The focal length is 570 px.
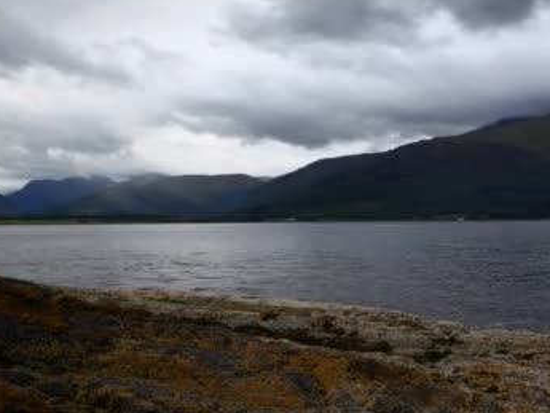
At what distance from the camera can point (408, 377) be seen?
86.7 feet

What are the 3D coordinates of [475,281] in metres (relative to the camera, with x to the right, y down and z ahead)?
(26.49, 9.99, 78.87)

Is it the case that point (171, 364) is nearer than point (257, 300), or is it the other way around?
point (171, 364)

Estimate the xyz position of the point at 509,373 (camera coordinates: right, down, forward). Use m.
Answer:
(11.19, 8.07, 28.73)

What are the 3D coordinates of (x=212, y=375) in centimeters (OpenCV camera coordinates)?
(-274, 738, 2478)

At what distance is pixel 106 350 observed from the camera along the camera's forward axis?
25.8 meters

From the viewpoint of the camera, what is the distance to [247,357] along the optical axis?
91.0ft

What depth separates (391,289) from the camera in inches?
2791

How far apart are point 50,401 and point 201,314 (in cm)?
2487

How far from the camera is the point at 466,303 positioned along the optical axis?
60.7 m

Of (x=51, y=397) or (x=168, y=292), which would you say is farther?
(x=168, y=292)

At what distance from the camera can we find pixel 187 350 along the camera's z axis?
27699 mm

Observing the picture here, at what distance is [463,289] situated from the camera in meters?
71.2

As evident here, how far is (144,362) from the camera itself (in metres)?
24.8

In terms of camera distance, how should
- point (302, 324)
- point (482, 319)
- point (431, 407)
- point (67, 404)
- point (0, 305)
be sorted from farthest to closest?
point (482, 319), point (302, 324), point (0, 305), point (431, 407), point (67, 404)

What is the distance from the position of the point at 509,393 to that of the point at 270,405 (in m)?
11.0

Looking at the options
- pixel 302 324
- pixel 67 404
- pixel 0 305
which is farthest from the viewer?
pixel 302 324

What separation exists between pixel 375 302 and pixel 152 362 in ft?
131

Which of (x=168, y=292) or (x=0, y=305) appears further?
(x=168, y=292)

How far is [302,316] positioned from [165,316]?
35.8 ft

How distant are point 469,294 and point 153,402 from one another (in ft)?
178

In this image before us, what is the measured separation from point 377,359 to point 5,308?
19.0m

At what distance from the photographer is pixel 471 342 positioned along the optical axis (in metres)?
37.9
